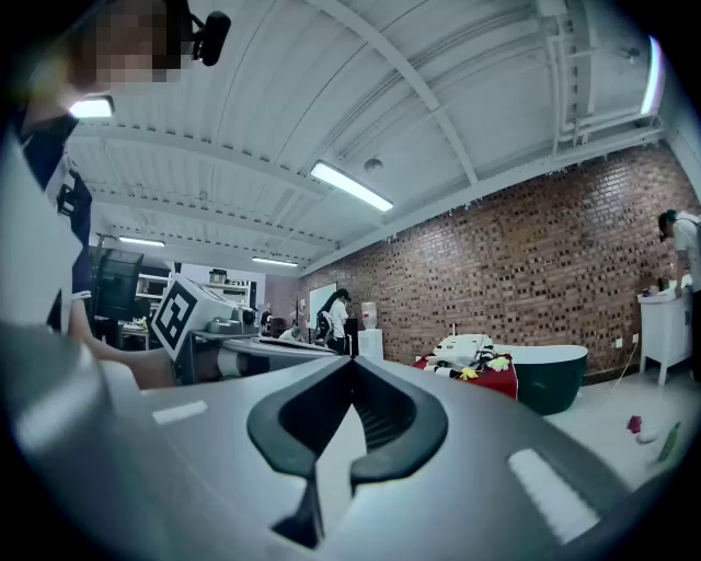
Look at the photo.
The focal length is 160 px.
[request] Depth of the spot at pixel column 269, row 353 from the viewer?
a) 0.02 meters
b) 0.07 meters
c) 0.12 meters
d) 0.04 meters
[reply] c
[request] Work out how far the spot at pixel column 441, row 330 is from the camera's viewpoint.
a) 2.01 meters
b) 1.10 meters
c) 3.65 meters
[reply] a
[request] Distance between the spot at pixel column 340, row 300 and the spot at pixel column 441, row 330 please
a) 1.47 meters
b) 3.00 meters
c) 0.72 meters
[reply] a
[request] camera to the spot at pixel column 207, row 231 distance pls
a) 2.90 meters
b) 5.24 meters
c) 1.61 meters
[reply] a
